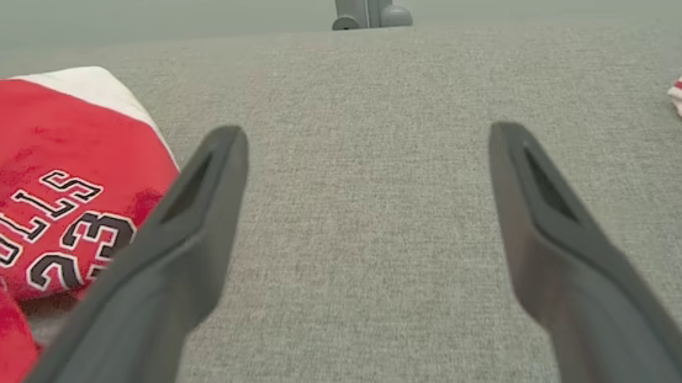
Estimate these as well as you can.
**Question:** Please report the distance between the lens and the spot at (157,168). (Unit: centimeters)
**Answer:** 25.0 cm

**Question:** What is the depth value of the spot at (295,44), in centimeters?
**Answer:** 39.9 cm

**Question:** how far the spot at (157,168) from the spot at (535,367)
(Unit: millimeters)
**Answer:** 159 mm

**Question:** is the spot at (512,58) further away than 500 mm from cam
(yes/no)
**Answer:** No

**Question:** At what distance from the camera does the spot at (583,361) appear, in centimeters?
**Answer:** 7.4 cm

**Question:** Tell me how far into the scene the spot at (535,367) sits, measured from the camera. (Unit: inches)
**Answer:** 8.0 in

